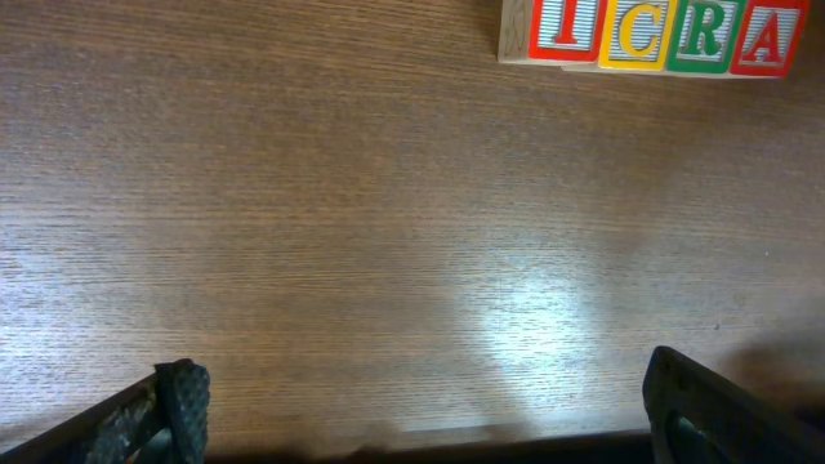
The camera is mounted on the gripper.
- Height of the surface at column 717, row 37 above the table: 1.1 inches
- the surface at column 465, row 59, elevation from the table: 0.0 inches
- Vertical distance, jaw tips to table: 4.5 inches
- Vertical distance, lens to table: 7.5 inches
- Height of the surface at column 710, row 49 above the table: 1.1 inches
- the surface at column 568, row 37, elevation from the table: 1.1 inches
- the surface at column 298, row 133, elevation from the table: 0.0 inches
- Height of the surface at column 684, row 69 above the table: 1.1 inches
